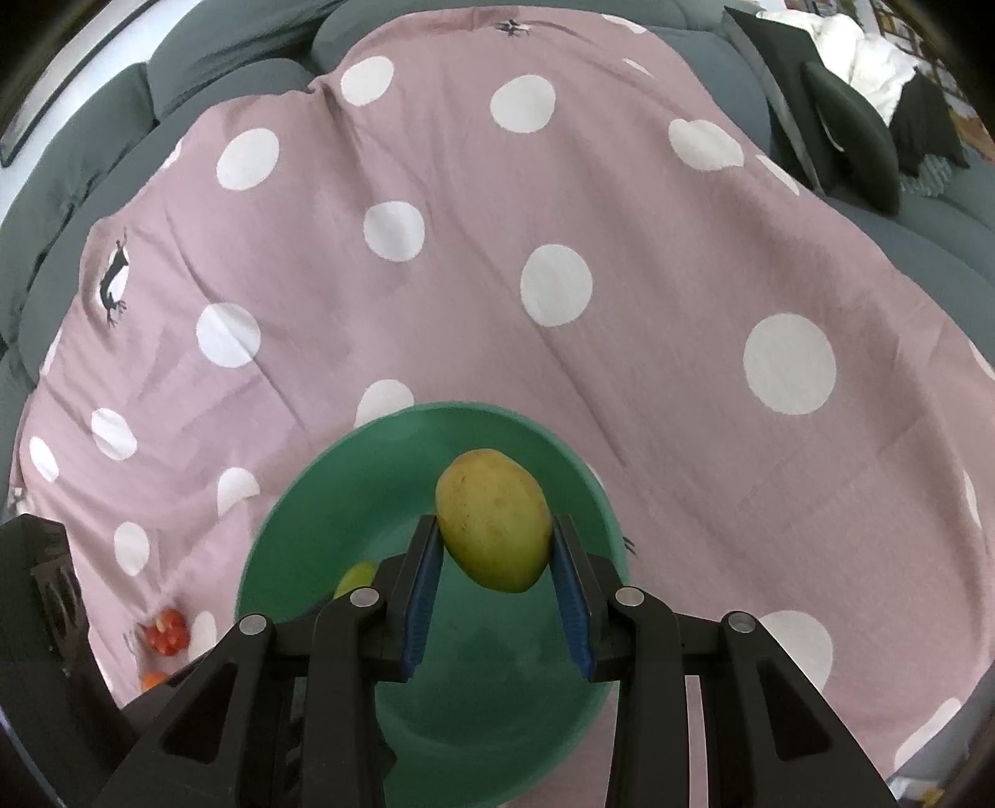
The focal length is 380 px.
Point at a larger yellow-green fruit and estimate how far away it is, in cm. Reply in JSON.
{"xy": [492, 511], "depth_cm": 10.3}
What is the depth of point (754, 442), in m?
0.210
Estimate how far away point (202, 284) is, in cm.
26.7
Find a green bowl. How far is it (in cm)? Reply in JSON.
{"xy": [495, 705], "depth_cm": 16.6}
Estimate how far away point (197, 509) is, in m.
0.350
